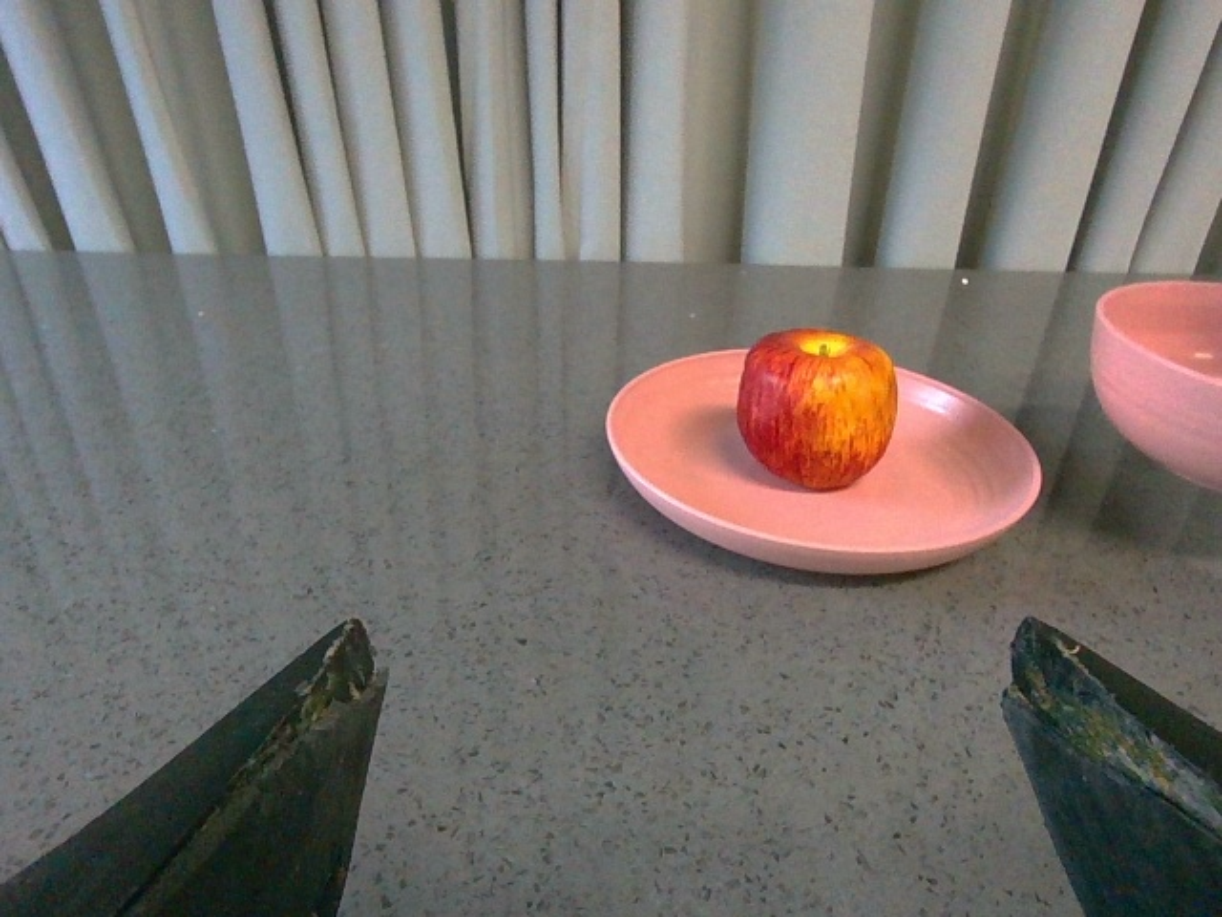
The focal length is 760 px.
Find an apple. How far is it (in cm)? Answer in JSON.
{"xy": [816, 390], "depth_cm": 31.6}
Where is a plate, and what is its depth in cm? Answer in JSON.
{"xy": [957, 476], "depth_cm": 35.6}
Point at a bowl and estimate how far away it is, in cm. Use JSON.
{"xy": [1165, 421], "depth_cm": 28.0}
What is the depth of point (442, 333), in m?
0.542
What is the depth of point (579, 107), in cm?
64.0
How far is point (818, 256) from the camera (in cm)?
72.2
